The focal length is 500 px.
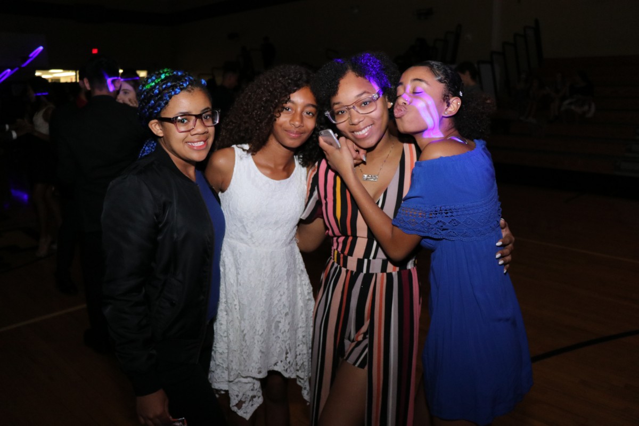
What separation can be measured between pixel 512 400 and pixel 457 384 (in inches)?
7.9

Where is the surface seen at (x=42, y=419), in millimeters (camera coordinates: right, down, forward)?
(-1361, 1016, 2469)

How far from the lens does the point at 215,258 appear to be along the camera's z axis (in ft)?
5.15

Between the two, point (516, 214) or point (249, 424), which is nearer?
point (249, 424)

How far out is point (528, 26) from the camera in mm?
11484

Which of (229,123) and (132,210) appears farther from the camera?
(229,123)

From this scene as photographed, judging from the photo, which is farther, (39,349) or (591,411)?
(39,349)

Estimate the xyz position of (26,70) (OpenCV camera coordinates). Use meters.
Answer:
(-8.40, -4.10, 14.42)

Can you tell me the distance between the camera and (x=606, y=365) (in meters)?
2.99

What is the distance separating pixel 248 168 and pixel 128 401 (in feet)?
5.20

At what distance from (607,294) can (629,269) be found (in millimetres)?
743

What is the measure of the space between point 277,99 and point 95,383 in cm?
201

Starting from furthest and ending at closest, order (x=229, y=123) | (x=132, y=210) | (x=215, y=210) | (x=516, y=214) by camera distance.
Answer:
(x=516, y=214), (x=229, y=123), (x=215, y=210), (x=132, y=210)

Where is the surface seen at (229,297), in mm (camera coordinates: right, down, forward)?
(-330, 312, 1846)

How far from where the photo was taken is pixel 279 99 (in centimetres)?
182

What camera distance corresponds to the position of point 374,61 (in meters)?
1.74

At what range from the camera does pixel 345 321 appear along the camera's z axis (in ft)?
5.67

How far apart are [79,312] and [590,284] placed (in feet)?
13.4

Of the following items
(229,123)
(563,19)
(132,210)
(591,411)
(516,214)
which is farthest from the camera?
(563,19)

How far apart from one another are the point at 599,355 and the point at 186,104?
2928mm

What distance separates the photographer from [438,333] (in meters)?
1.48

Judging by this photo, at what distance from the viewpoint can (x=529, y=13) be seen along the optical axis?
11445 millimetres

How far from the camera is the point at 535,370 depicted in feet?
9.64
